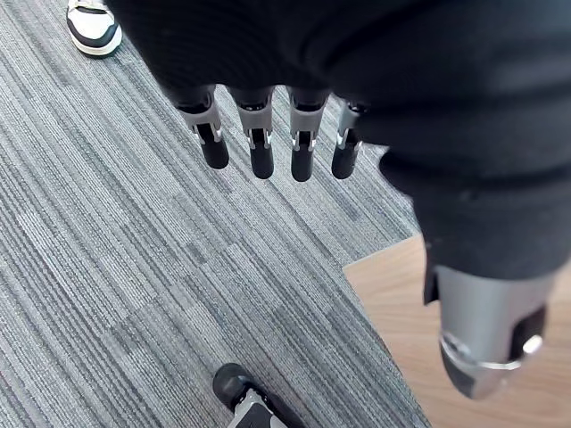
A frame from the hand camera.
Question: Kindly provide the distance between the point at (182, 222) and the point at (373, 316).
[a] 397 mm
[b] 596 mm
Answer: a

Question: I'd like the distance from the camera to the point at (182, 222).
[a] 520 mm
[b] 844 mm
[c] 321 mm
[d] 1368 mm
Answer: a

Question: The point at (556, 304) — depth?
[a] 231 mm
[b] 140 mm
Answer: a

Question: Which of the point at (373, 316) and the point at (200, 89) is at the front, depth-wise?
[a] the point at (200, 89)
[b] the point at (373, 316)
Answer: a

Question: Say the depth of the point at (541, 295).
[a] 28 mm
[b] 52 mm
[c] 15 mm
Answer: b

